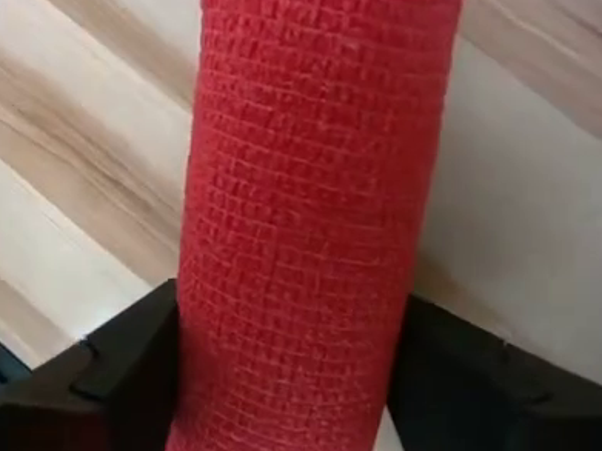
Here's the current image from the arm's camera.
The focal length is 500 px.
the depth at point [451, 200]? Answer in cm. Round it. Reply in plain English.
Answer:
The camera is 10 cm from point [451, 200].
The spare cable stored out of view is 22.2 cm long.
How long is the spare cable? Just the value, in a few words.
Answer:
22.2 cm
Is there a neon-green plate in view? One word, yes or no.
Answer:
No
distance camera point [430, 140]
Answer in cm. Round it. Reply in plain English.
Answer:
Depth: 8 cm.
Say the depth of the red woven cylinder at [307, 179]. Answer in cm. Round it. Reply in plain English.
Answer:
It's about 7 cm away.
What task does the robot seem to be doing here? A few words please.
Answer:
Grasping or handling a wrapped object
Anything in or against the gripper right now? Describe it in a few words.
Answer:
A red, woven-textured cylindrical object
